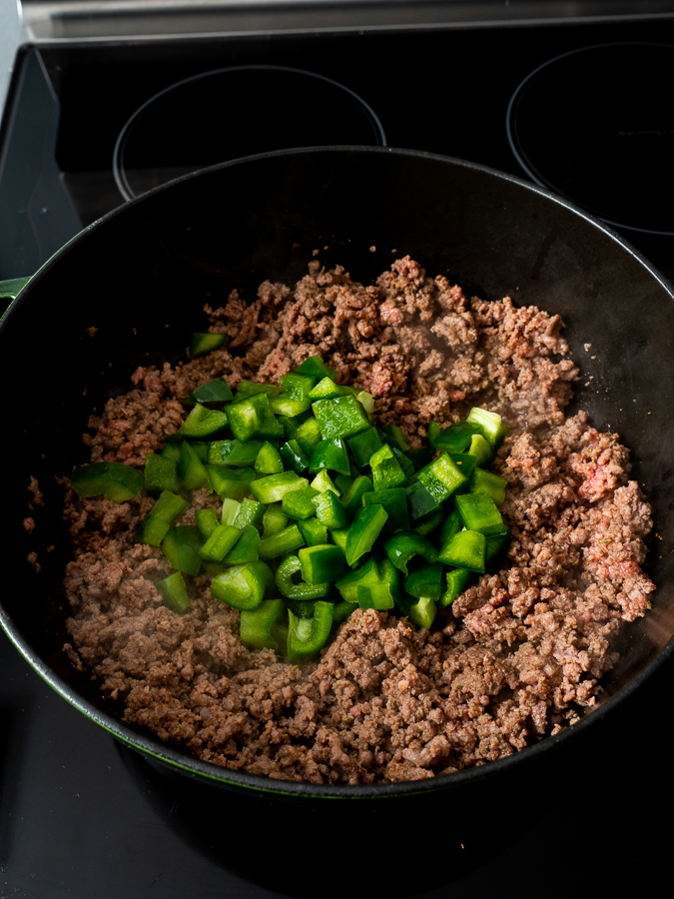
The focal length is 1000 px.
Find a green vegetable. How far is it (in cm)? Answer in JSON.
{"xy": [243, 585], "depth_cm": 38.1}
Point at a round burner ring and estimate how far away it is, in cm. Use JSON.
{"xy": [237, 123], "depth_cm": 50.6}
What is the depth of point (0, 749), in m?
0.362
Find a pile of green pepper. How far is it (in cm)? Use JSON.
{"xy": [317, 508], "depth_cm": 39.3}
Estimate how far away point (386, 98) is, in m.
0.520
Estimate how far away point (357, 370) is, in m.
0.442
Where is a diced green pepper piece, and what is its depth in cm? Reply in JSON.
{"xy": [107, 481], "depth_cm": 39.9}
